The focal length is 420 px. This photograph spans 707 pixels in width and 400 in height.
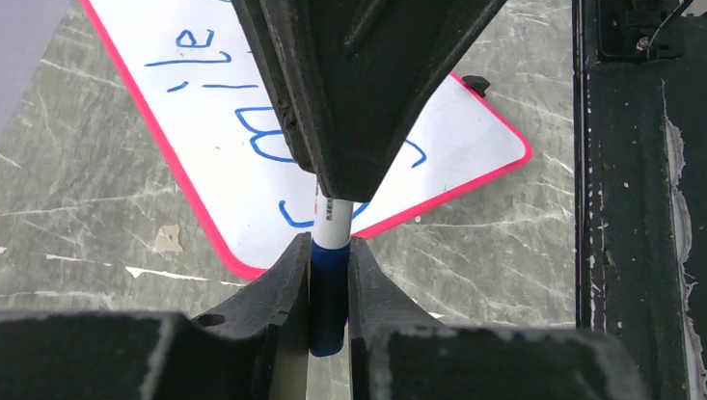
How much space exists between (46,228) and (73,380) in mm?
560

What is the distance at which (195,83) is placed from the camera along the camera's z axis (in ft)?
0.968

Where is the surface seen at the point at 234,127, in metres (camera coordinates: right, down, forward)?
(-0.080, -0.049, 0.278)

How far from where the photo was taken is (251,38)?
0.284 feet

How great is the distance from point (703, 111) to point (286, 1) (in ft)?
1.423

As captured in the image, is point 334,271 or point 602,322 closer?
point 334,271

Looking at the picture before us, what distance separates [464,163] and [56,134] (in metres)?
0.522

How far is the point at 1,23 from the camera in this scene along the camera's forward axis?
54.9cm

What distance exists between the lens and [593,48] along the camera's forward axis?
1.337 feet

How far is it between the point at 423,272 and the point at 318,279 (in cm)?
26.4

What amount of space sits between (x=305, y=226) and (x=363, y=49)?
6.81 inches

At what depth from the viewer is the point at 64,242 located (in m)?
0.466

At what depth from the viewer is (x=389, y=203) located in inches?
10.71

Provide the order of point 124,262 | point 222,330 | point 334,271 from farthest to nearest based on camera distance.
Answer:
point 124,262
point 334,271
point 222,330

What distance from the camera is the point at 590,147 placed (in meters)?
0.373

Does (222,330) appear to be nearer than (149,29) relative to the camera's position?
Yes

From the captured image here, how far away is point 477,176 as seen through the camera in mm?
315

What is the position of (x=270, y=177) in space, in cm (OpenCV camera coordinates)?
(-5.2, -1.4, 25.9)

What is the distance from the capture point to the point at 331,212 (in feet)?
0.350

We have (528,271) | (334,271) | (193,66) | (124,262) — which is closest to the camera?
(334,271)

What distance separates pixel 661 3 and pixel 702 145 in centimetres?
15.3

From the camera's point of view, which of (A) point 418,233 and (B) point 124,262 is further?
(B) point 124,262

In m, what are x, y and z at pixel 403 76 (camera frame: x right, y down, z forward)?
(0.010, -0.026, 0.086)
